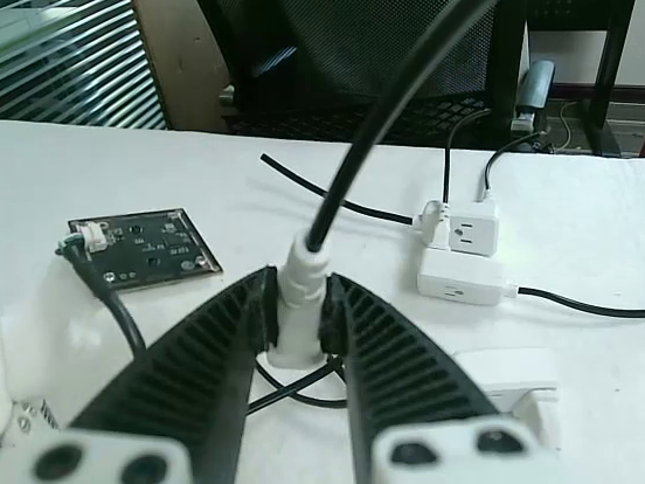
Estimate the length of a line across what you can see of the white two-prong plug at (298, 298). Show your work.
True span ≈ 1.1 cm
Edges: (278, 297), (322, 300)
Apparent span = √((322 − 278)² + (300 − 297)²) = 44 px
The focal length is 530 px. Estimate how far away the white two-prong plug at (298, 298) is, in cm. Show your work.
Distance from the camera = focal length × true span ÷ apparent span = 530 × 1.1 ÷ 44 = 13.2 cm
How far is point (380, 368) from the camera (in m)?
0.098
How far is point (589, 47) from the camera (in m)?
1.982
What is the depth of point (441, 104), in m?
0.742
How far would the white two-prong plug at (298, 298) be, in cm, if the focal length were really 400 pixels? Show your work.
Distance from the camera = focal length × true span ÷ apparent span = 400 × 1.1 ÷ 44 = 10.0 cm
